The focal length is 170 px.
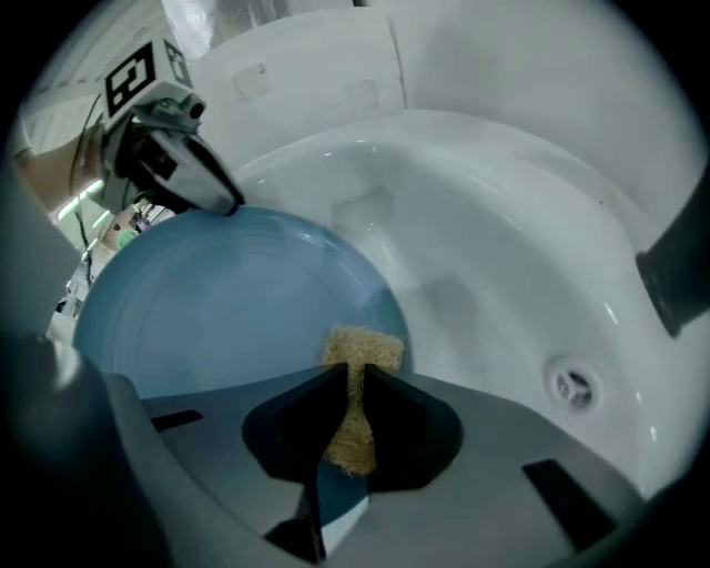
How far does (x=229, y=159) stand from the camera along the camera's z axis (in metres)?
0.220

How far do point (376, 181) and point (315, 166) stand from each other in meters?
0.070

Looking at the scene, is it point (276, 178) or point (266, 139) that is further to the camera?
point (266, 139)

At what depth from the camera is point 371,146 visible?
14.0 centimetres

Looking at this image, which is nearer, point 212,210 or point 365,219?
point 212,210

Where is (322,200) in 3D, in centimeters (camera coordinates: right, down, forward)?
(-3.9, -9.7, 18.3)

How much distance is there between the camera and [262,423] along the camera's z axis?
0.044 metres

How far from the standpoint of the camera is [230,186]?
12.7 centimetres

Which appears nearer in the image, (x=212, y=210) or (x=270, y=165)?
(x=212, y=210)

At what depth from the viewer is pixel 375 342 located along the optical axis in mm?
120

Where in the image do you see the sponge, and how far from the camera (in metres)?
(364, 351), 0.117 metres

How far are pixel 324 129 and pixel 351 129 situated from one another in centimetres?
10.2

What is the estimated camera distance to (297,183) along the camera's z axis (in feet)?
0.558

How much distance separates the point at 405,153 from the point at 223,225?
0.578ft

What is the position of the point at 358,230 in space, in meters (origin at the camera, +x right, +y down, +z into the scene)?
(0.004, -0.062, 0.192)

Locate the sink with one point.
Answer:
(499,211)

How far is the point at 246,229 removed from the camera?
0.444 ft

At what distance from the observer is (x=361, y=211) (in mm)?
189
